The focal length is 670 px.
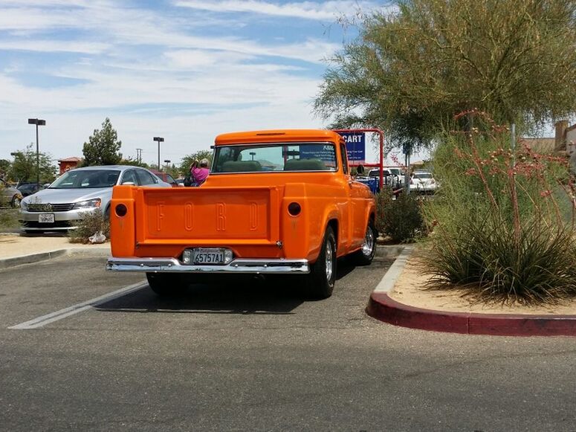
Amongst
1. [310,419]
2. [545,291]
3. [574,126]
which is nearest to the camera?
[310,419]

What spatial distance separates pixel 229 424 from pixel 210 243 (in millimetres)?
3104

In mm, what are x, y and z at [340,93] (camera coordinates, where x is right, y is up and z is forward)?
(1513, 3514, 19264)

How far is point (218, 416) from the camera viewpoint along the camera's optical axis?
386 centimetres

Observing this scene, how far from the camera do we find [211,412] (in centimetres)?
392

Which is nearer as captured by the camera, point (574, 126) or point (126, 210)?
point (126, 210)

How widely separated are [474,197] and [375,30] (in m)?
5.25

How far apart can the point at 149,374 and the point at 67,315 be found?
7.95ft

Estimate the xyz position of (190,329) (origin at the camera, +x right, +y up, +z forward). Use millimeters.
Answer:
(-878, -1020, 6104)

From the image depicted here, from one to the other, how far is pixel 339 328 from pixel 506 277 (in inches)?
65.1

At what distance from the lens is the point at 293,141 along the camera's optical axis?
8814mm

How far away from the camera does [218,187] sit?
6634mm

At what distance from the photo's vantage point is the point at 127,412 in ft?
13.0

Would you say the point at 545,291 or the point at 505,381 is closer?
the point at 505,381

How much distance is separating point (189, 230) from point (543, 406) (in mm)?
3912

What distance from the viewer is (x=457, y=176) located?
980 centimetres

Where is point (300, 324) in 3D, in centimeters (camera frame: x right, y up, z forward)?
(12, -100, 619)

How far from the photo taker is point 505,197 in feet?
29.5

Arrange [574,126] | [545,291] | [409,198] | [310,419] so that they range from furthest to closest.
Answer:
[574,126] → [409,198] → [545,291] → [310,419]

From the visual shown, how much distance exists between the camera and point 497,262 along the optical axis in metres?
6.35

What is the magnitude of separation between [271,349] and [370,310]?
5.01 feet

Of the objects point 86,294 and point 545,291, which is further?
point 86,294

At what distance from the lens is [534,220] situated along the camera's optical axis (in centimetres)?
680
